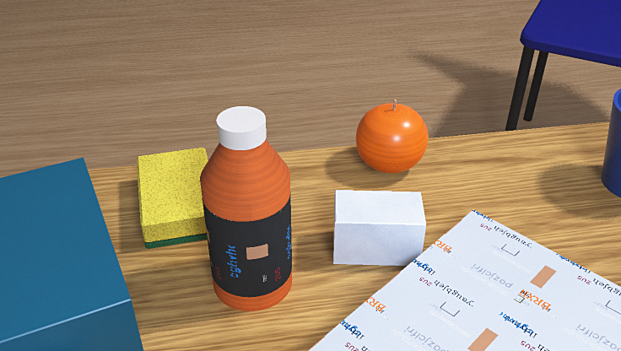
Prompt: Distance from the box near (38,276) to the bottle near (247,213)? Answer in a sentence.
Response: The segment joining the bottle near (247,213) and the box near (38,276) has a length of 141 millimeters.

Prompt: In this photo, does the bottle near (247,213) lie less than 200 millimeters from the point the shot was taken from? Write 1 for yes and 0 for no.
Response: 0

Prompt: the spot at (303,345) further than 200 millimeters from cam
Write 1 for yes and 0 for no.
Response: 1

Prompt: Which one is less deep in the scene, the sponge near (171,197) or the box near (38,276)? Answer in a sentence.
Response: Between the box near (38,276) and the sponge near (171,197), the nearer to the camera turns out to be the box.

